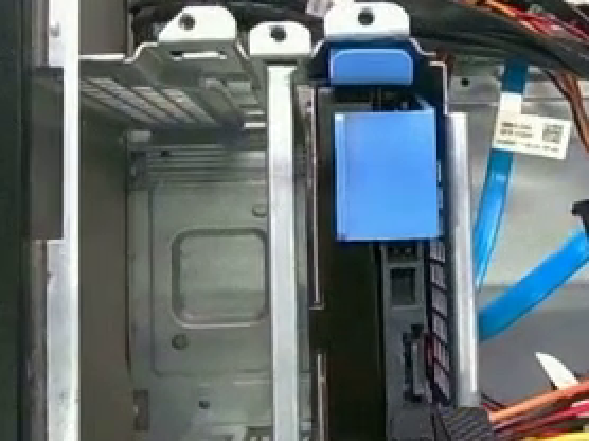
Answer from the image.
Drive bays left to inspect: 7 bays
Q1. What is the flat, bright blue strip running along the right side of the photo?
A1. A flat blue cable.

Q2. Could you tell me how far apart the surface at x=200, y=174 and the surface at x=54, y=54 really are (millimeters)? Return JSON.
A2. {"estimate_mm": 163}

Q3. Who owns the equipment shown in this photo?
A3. The photo cannot show that.

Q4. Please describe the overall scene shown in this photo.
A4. The photo looks into the interior of what appears to be a computer case, with metal rails and bays running vertically. The bay on the left is empty, while the one beside it holds a dark component with blue parts at its top. Assorted cables and wires are visible along the top and right side.

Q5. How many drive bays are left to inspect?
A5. There are 7 bays left to inspect.

